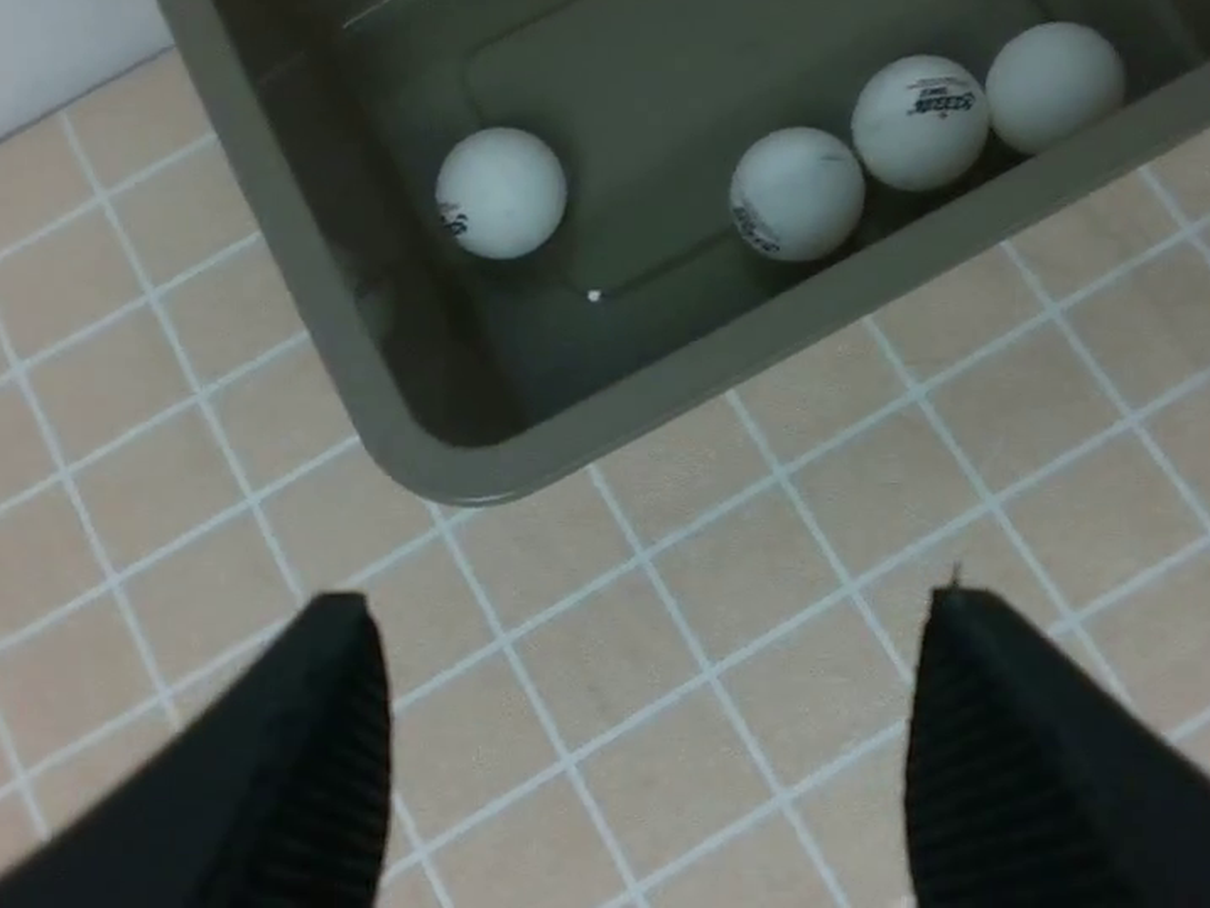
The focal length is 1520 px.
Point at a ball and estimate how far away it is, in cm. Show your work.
Pixel: (918, 125)
Edges: (871, 174), (970, 75)
Span in pixels = sqrt((970 - 871)^2 + (174 - 75)^2) = 140 px
Actual span ≈ 4.0 cm
Depth = focal length * actual span / span in pixels = 1520 * 4.0 / 140 = 43.4 cm
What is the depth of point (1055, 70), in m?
0.444
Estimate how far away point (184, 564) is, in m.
0.469
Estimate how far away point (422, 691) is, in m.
0.449
